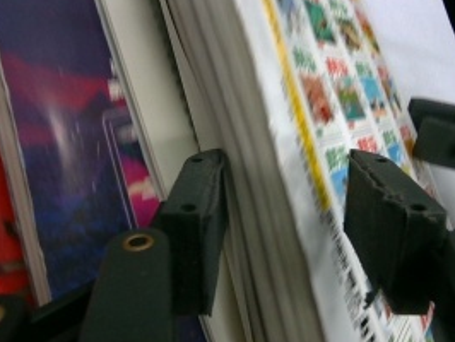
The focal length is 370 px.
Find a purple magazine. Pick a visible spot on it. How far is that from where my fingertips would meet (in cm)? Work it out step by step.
Where the fingertips would meet: at (287, 178), depth ≈ 11.4 cm
Purple magazine: at (91, 190), depth ≈ 9.8 cm
Ahead = object depth − fingertip depth = 9.8 − 11.4 = -1.6 cm
Right of the fingertips ≈ -5.3 cm
Down from the fingertips ≈ 0.2 cm
Total distance = √(ahead² + right² + down²) = √((-1.6)² + (-5.3)² + 0.2²) = 5.5 cm
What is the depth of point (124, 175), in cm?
10.6
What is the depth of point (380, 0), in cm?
33.2
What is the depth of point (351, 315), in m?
0.116
